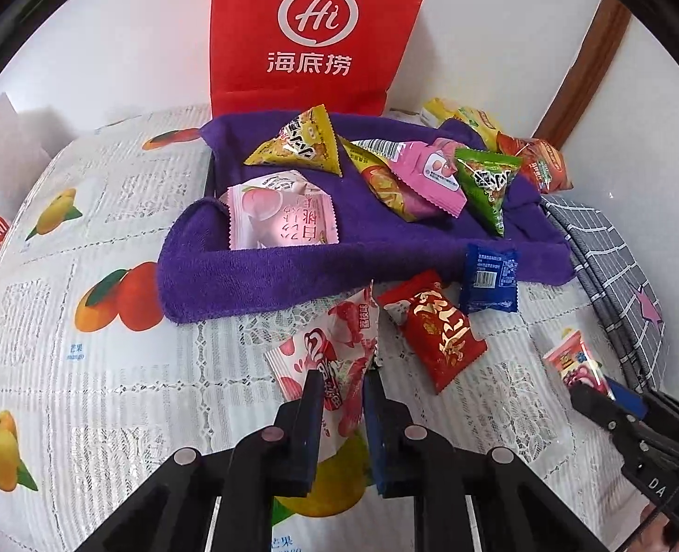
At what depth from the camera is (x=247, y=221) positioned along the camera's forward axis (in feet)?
0.547

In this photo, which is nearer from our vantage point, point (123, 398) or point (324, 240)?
point (123, 398)

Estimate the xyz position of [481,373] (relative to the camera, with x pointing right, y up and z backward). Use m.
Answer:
(0.097, -0.064, -0.169)

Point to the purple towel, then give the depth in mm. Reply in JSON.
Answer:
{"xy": [299, 271], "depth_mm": 159}

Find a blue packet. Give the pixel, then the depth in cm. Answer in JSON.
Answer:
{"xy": [488, 280], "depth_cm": 18.8}

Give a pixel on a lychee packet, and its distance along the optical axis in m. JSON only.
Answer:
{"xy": [332, 349], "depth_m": 0.131}

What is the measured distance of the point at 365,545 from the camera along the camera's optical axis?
0.094 metres

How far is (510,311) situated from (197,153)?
338 millimetres

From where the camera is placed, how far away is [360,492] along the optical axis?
114 mm

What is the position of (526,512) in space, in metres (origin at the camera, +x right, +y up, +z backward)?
(0.043, -0.052, -0.037)

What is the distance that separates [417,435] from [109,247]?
0.240 metres

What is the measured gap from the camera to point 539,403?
0.521ft

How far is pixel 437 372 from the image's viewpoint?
15.5 centimetres

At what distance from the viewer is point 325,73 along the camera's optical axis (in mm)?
278

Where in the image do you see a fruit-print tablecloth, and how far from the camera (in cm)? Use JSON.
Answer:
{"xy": [113, 401], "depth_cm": 11.4}

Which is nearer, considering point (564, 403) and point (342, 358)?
point (342, 358)

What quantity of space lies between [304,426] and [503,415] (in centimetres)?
15.0

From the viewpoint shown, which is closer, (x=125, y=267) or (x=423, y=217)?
(x=125, y=267)

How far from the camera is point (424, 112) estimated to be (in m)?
0.412

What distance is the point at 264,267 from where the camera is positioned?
5.95 inches

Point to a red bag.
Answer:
(313, 46)

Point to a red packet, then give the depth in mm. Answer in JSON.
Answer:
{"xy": [439, 332], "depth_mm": 159}

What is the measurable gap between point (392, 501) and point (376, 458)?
8.4 cm
